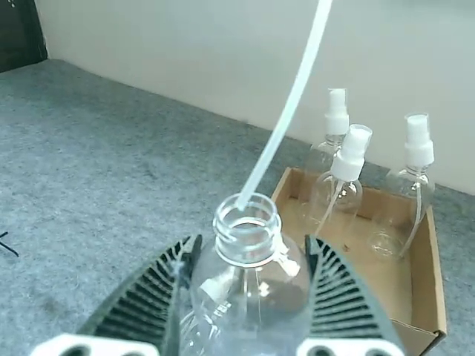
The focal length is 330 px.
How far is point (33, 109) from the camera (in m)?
0.526
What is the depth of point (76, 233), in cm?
33.2
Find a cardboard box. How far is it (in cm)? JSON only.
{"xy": [406, 285], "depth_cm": 31.1}
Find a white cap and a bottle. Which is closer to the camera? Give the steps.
White cap: at (349, 161), depth ≈ 25.7 cm
Bottle: at (408, 189), depth ≈ 29.7 cm
Comparison: 25.7 < 29.7
Closer to the camera: white cap
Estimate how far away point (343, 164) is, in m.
0.260
